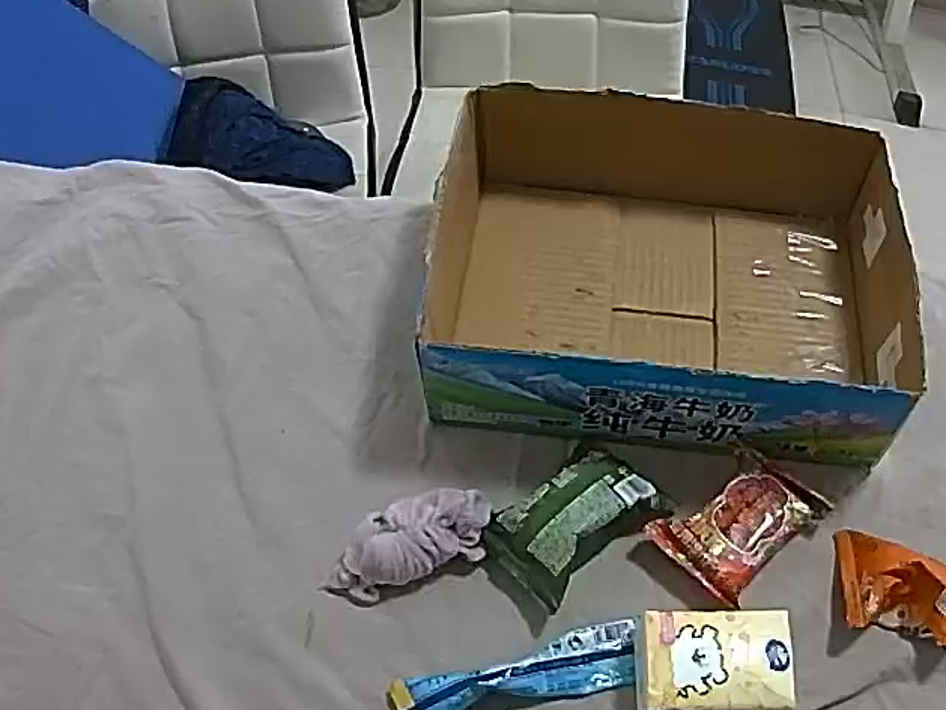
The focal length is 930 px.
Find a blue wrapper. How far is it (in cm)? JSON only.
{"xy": [512, 683], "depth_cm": 56.6}
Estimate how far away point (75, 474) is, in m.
0.65
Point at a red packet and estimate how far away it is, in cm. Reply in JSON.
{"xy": [737, 533], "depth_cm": 60.8}
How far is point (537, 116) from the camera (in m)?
0.71
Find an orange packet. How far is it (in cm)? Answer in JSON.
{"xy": [903, 585], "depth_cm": 57.9}
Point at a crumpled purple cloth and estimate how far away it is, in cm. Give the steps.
Pixel: (406, 540)
Edge pixels: (330, 574), (492, 507)
Span in pixels = √((492 - 330)² + (574 - 507)²) = 175 px
Actual span ≈ 11.9 cm
Distance from the camera = focal length · actual span / span in pixels = 930 · 11.9 / 175 = 63.2 cm
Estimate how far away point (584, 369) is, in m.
0.58
